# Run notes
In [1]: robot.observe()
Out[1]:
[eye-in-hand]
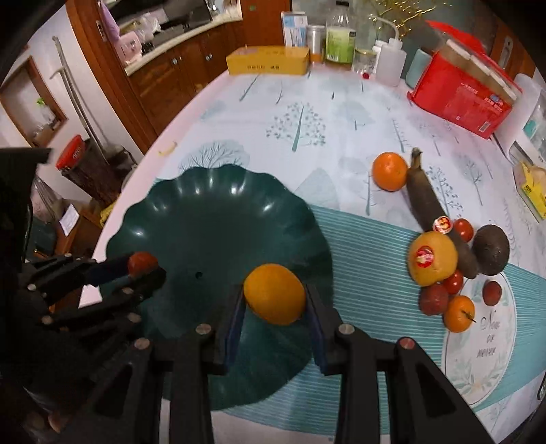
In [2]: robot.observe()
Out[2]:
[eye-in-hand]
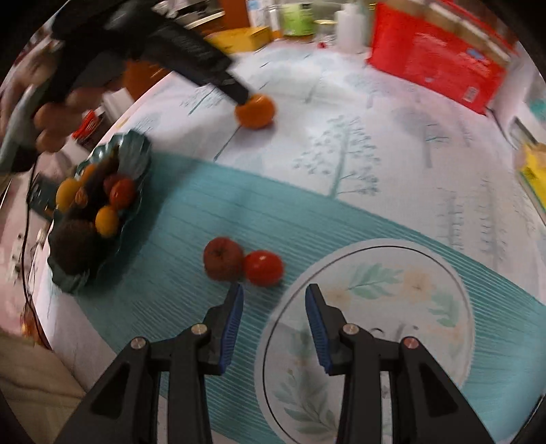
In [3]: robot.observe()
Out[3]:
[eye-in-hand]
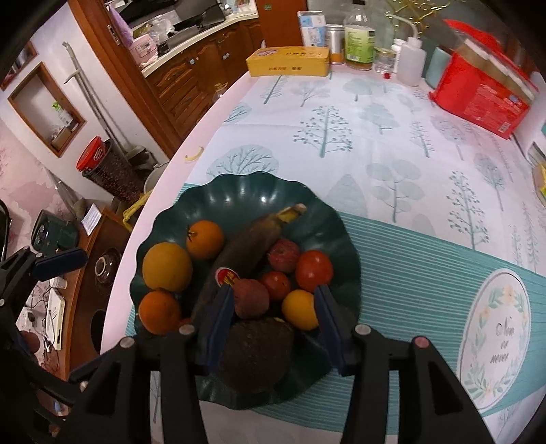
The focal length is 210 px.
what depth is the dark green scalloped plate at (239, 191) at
226 mm

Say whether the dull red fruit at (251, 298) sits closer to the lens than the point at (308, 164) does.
yes

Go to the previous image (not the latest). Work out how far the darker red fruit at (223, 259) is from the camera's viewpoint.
139 mm

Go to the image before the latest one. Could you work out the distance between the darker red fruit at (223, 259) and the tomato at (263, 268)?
29 mm

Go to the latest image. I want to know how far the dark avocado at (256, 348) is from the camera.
132 mm

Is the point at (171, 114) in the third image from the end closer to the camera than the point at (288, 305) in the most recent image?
no

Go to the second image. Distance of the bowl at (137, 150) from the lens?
212 mm

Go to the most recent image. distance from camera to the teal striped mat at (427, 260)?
182 mm

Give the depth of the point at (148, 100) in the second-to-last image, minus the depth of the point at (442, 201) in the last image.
103 mm

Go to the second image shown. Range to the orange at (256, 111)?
191 mm

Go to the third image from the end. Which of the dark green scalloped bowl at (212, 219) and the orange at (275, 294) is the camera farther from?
the dark green scalloped bowl

